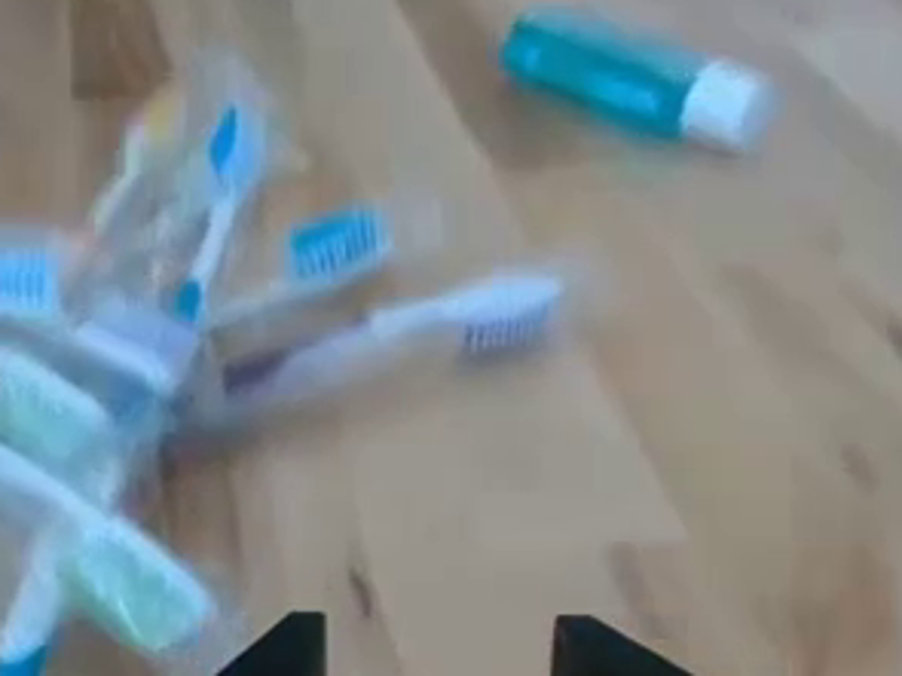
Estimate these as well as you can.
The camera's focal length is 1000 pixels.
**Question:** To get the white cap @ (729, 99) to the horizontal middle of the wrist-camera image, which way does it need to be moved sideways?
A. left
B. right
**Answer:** A

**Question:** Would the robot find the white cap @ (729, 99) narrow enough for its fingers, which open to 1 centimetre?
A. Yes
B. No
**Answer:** B

